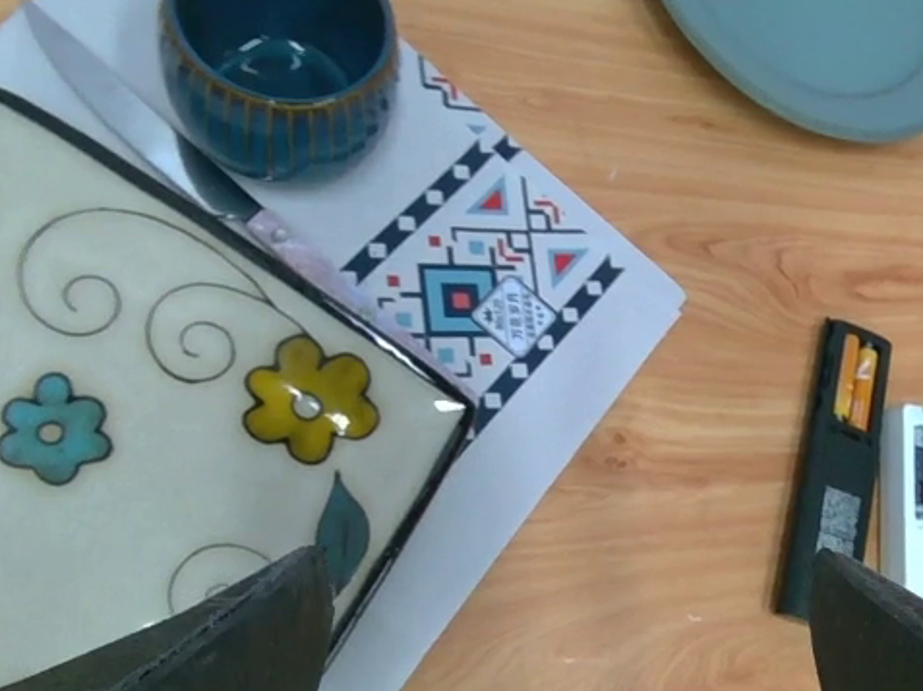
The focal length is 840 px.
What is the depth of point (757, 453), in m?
0.395
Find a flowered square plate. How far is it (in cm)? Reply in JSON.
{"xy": [31, 417], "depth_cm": 28.6}
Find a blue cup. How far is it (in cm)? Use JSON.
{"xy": [279, 68], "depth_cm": 33.4}
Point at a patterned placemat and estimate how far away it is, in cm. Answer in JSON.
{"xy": [515, 300], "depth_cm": 36.8}
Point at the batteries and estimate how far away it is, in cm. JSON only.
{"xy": [858, 378], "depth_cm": 40.8}
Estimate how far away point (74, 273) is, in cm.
29.9
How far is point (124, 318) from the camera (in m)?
0.302
